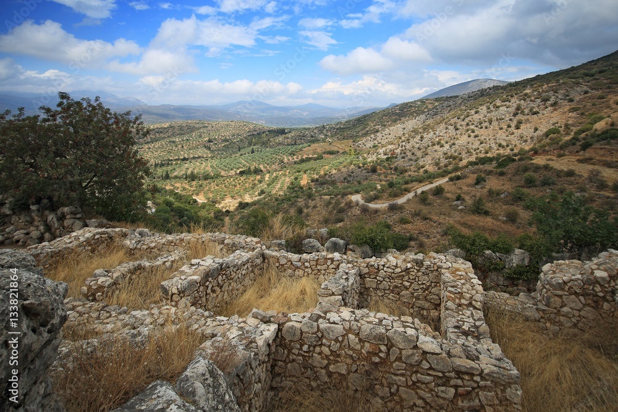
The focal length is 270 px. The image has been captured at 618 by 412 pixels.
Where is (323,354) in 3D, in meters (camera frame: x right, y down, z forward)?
(0.22, 2.26, 4.10)

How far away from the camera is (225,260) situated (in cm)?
629

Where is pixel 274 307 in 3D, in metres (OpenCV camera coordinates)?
(-0.72, 2.10, 5.57)

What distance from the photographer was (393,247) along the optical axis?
11.5 meters

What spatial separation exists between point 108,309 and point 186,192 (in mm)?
40396

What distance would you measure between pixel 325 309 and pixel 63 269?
6960 millimetres

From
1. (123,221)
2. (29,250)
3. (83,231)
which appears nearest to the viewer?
(29,250)

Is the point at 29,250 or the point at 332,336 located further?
the point at 29,250

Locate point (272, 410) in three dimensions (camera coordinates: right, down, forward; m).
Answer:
(-0.52, 2.97, 3.92)

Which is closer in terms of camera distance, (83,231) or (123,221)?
(83,231)

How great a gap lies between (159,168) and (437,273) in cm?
7058

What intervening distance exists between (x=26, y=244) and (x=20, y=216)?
1.44 metres

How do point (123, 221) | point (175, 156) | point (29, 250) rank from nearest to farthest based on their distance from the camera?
point (29, 250) < point (123, 221) < point (175, 156)

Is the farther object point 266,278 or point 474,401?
point 266,278

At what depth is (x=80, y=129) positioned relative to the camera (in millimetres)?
10781

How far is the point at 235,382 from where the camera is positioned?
3242mm

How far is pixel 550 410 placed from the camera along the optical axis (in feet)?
12.0

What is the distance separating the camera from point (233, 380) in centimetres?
321

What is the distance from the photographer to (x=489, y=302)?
6008 millimetres

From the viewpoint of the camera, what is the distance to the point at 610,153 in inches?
721

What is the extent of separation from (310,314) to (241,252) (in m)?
3.43

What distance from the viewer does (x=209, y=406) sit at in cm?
250

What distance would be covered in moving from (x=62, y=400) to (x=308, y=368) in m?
2.92
